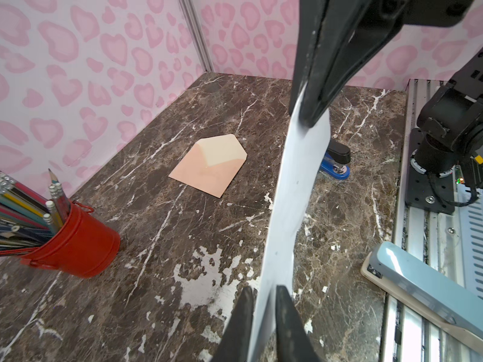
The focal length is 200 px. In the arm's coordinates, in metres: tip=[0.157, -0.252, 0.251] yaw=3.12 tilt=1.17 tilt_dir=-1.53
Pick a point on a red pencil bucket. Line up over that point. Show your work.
Red pencil bucket: at (80, 252)
Where the gripper would land: (261, 298)
Gap right in the picture: about -0.332 m
Gap up in the picture: about 0.113 m
Picture right, in the arm's axes = (cos(yaw), sin(yaw)) = (cos(3.12), sin(3.12)) = (-1.000, 0.022)
Picture up, in the arm's axes = (-sin(yaw), cos(yaw)) = (-0.022, -1.000)
Move = gap right * picture right + gap up * picture up = -0.332 * (-1.000, 0.022) + 0.113 * (-0.022, -1.000) = (0.330, -0.120) m
Goal = tip + move = (0.157, -0.252) + (0.330, -0.120) = (0.487, -0.372) m
Distance to move = sqrt(0.330^2 + (-0.120)^2) = 0.351 m
Already lined up (within 0.02 m)? 0.351 >= 0.02, so no
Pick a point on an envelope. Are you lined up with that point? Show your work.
Envelope: at (211, 164)
Where the gripper would land: (261, 298)
Gap right in the picture: about -0.159 m
Gap up in the picture: about 0.330 m
Picture right, in the arm's axes = (cos(yaw), sin(yaw)) = (cos(3.12), sin(3.12)) = (-1.000, 0.022)
Picture up, in the arm's axes = (-sin(yaw), cos(yaw)) = (-0.022, -1.000)
Move = gap right * picture right + gap up * picture up = -0.159 * (-1.000, 0.022) + 0.330 * (-0.022, -1.000) = (0.152, -0.333) m
Goal = tip + move = (0.157, -0.252) + (0.152, -0.333) = (0.309, -0.585) m
Distance to move = sqrt(0.152^2 + (-0.333)^2) = 0.366 m
Lined up (within 0.02 m)? 0.366 >= 0.02, so no
